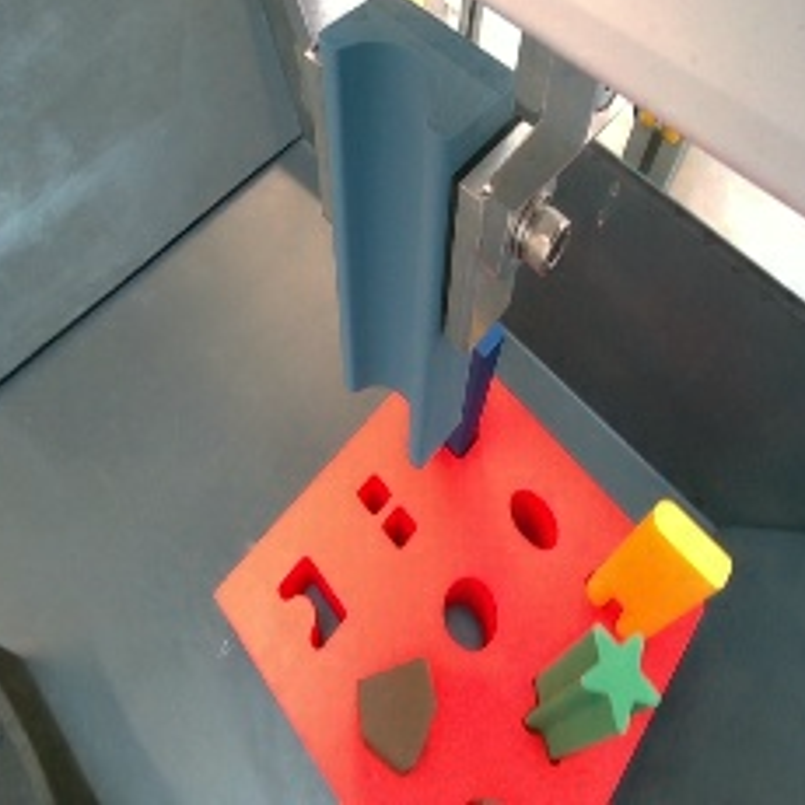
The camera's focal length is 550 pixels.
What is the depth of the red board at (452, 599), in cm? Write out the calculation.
Physical size ~ 22.9 cm
Opposite edges: (231, 620), (583, 588)
Apparent size = sqrt((583 - 231)**2 + (620 - 588)**2) = 353 px
Depth = focal length * physical size / apparent size = 550 * 22.9 / 353 = 35.7 cm
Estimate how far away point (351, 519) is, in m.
0.373
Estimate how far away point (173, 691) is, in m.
0.371
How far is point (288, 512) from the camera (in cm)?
37.4
